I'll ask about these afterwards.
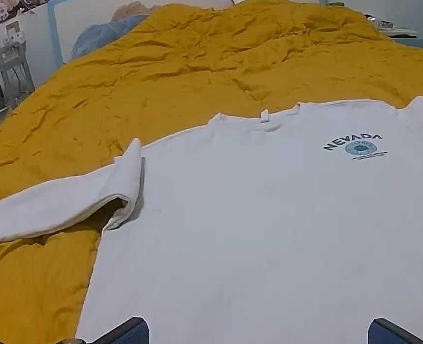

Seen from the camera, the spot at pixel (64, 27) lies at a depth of 77.6 in.
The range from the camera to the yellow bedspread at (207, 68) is 48.3 in.
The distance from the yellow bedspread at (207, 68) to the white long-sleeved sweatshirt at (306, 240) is 38.8 in.
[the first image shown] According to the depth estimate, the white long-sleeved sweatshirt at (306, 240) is 13.5 in from the camera.
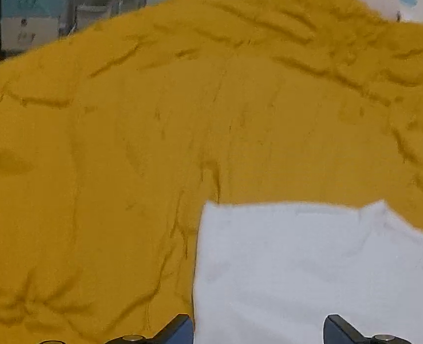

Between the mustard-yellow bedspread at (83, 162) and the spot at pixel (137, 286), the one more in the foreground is the spot at pixel (137, 286).
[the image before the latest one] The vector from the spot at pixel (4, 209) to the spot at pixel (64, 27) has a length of 70.1 in.
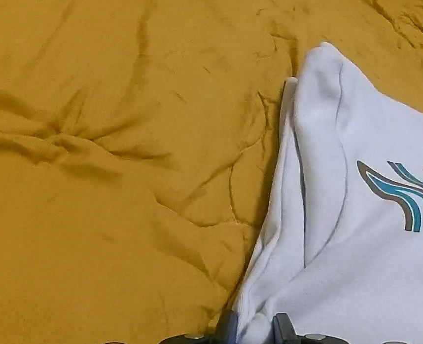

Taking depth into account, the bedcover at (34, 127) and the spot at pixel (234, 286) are 4.9 in apart.
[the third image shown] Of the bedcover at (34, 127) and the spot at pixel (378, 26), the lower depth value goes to the bedcover at (34, 127).
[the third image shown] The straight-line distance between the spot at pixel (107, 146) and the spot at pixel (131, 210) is 1.5 in.
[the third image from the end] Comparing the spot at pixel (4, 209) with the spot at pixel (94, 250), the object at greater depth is the spot at pixel (4, 209).
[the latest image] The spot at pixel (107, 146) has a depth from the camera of 7.1 in.
